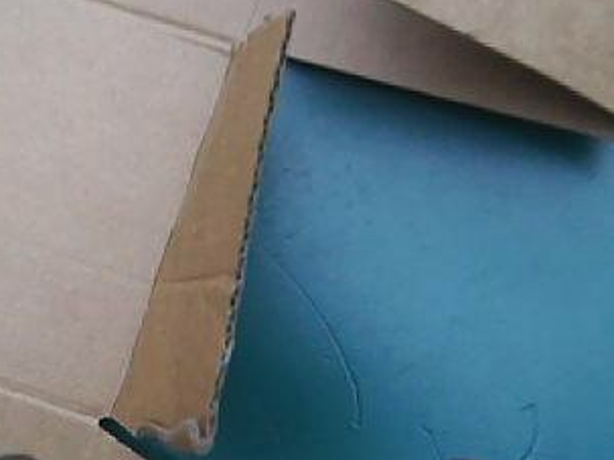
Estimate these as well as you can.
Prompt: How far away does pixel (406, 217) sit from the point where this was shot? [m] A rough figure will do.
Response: 0.25 m

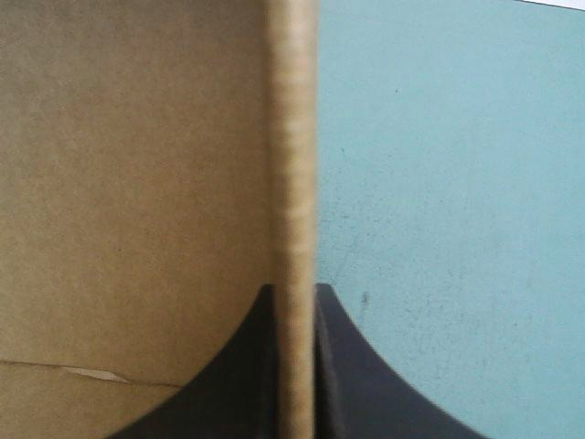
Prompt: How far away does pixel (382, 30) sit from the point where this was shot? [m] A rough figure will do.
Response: 0.48 m

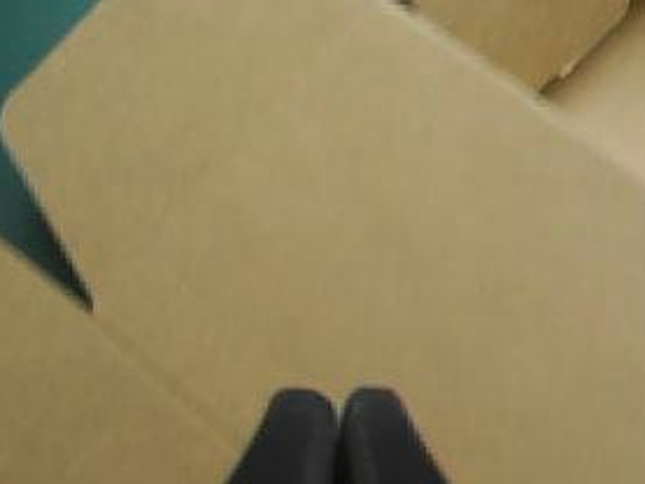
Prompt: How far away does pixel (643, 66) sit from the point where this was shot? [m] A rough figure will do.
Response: 0.58 m

